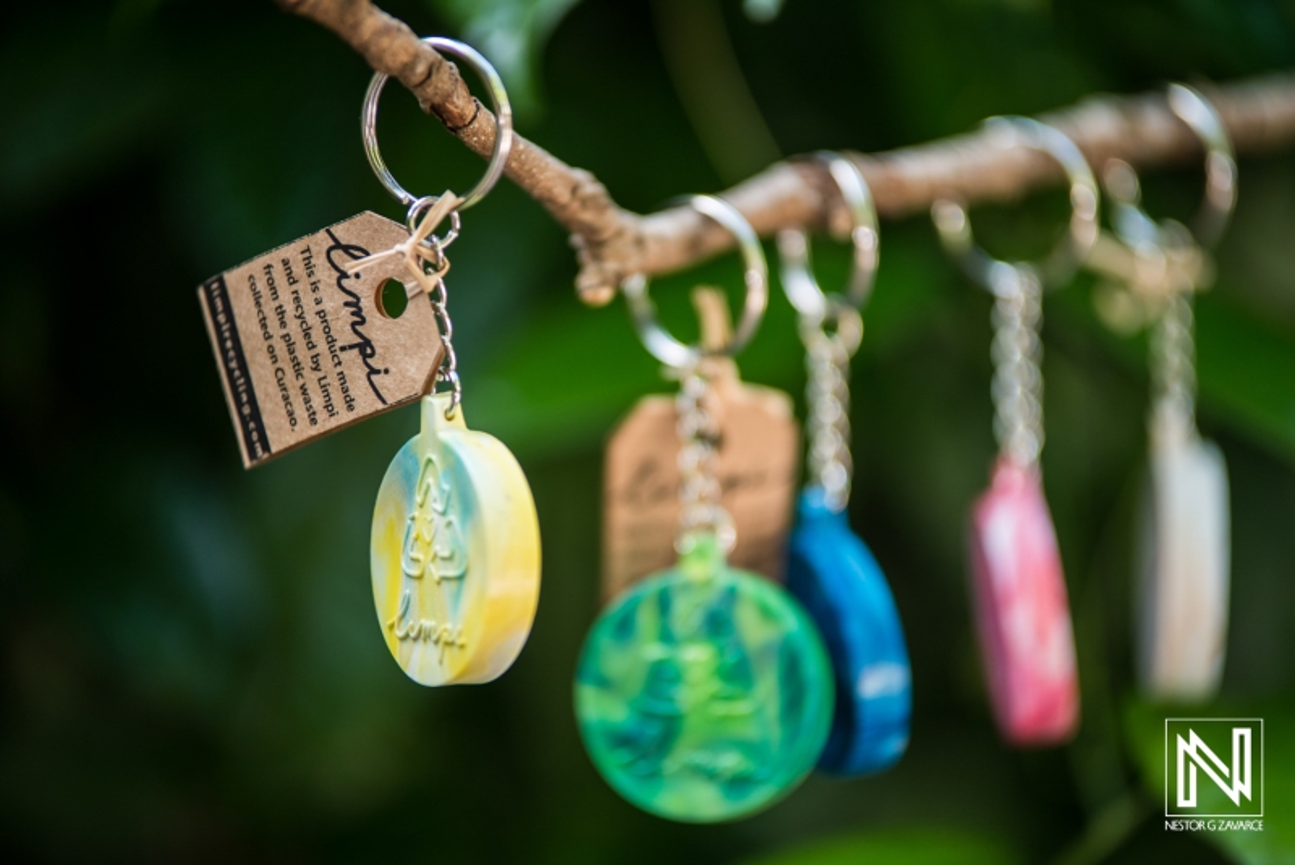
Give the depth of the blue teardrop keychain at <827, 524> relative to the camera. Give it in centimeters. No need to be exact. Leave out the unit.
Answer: 31
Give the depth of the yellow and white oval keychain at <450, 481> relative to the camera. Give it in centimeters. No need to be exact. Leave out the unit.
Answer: 25
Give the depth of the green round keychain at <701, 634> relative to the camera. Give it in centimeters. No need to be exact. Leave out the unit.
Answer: 28
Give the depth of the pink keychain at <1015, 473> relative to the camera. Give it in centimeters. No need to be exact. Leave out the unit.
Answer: 33
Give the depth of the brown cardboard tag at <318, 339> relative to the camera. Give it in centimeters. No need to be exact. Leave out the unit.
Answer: 26
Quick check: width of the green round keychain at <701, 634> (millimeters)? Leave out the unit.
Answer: 35
